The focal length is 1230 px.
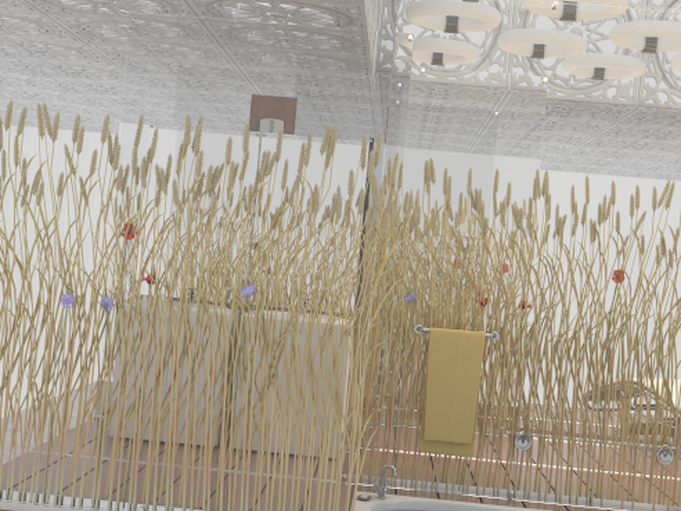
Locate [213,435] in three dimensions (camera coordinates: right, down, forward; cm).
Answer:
(-54, 77, 520)

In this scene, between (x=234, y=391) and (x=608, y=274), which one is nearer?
(x=234, y=391)

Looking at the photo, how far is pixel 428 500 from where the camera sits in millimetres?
6160

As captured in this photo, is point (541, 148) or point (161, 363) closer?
point (161, 363)

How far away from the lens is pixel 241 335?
17.1 feet

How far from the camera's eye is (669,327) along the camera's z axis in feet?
20.9

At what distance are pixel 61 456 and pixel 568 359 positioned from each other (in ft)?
8.73

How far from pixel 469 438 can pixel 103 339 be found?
2.08 metres

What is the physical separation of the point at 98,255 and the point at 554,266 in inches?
95.8

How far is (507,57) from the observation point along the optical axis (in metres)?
6.40

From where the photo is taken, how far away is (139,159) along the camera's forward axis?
5223 millimetres

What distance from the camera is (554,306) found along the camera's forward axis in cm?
638

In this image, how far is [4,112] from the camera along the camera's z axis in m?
5.25

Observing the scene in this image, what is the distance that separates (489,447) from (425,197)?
135cm

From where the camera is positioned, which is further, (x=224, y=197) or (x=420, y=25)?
(x=420, y=25)

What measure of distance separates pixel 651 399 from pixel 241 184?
2.56m

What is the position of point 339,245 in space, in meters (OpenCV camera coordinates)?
(0.00, -0.04, 5.18)

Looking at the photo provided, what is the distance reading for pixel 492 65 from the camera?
6404mm

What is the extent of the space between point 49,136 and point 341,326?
1489 mm

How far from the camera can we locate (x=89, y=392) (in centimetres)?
523

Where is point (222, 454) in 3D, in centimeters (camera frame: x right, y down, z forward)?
(-50, 85, 520)
